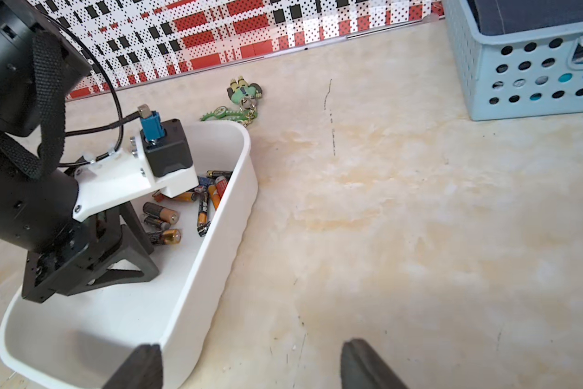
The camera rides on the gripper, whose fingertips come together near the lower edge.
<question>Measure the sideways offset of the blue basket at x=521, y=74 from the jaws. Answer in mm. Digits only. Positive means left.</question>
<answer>-223</answer>
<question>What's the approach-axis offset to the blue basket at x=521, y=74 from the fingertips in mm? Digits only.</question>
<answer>208</answer>
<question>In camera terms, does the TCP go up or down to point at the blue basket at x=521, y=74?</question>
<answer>up</answer>
